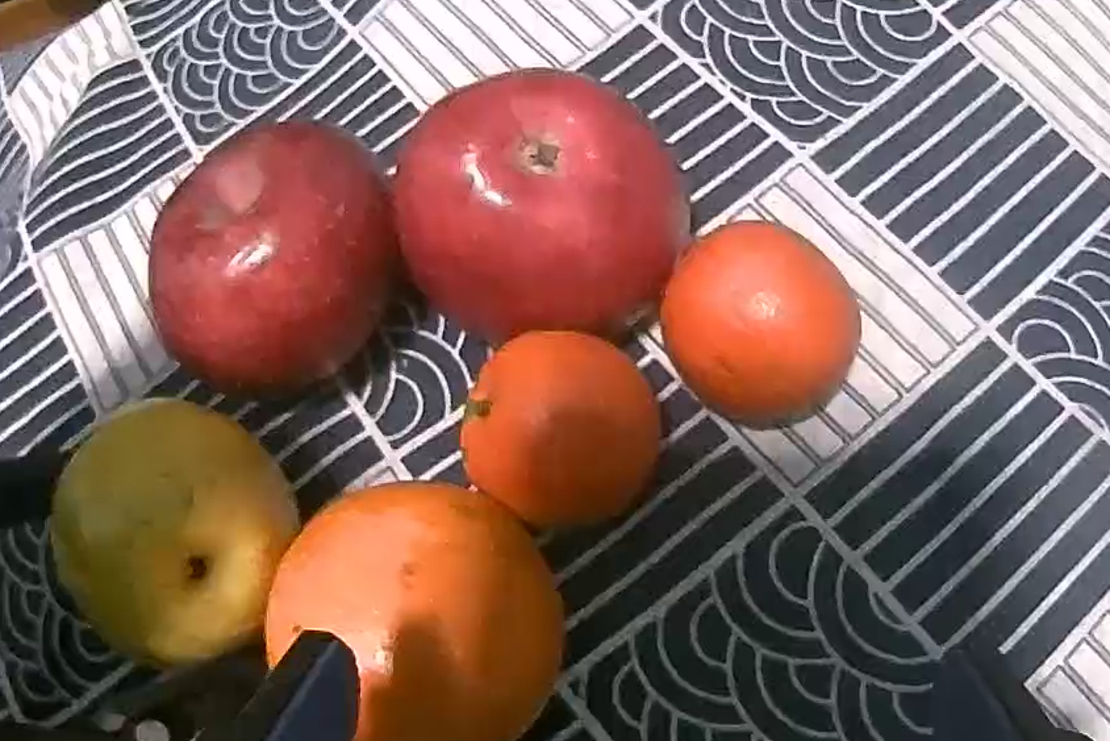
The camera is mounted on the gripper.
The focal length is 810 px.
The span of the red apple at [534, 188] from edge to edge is 7cm.
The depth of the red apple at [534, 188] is 17cm.
